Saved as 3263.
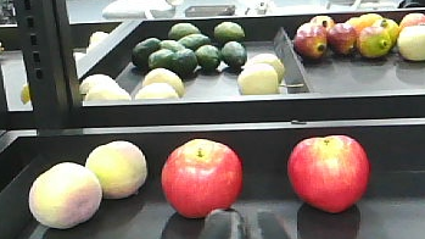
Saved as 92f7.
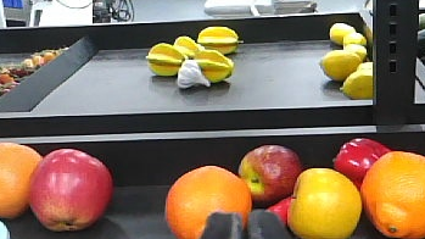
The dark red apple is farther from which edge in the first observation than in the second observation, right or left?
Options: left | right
left
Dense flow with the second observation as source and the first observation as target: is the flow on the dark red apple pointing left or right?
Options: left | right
right
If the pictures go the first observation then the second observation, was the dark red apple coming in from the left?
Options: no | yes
no
